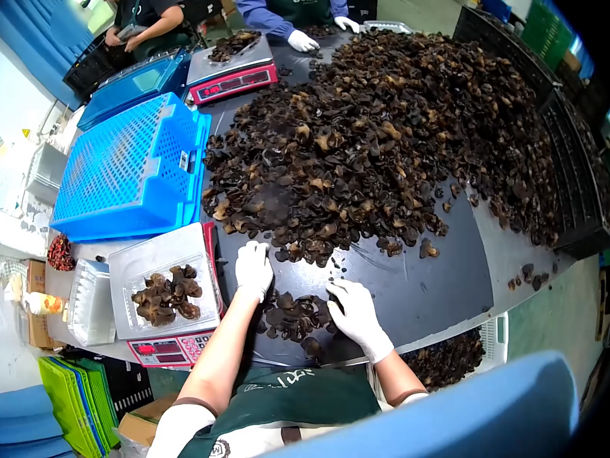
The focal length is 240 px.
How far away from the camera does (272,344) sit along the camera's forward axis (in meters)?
0.47

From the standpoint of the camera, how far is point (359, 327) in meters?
0.40

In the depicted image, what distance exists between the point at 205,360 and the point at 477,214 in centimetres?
72.9

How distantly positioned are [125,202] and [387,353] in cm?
63.2

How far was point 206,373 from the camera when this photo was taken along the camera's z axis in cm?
30.2

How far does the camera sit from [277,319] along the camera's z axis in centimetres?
45.2

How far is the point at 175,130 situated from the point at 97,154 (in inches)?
11.15

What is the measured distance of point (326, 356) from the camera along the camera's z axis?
1.506ft

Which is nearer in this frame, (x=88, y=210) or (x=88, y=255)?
(x=88, y=210)

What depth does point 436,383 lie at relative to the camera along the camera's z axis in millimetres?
696

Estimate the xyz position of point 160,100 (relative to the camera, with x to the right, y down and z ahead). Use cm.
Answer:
(-39.8, -37.2, 49.8)

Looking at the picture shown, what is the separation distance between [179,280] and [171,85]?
66.0cm

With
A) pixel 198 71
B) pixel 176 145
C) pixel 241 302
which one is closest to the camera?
pixel 241 302

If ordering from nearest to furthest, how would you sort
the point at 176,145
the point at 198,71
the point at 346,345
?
1. the point at 346,345
2. the point at 176,145
3. the point at 198,71

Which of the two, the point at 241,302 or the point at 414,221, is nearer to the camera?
the point at 241,302

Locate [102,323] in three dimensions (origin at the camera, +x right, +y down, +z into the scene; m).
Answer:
(-0.530, 0.255, 0.411)

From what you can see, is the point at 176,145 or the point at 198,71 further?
the point at 198,71

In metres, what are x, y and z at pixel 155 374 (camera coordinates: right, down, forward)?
(-1.015, 1.037, 1.167)

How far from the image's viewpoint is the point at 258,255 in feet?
1.58

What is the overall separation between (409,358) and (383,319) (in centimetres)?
49.8

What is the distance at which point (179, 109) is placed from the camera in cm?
50.0

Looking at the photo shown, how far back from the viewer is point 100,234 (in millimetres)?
533

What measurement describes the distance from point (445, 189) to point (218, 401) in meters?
0.68
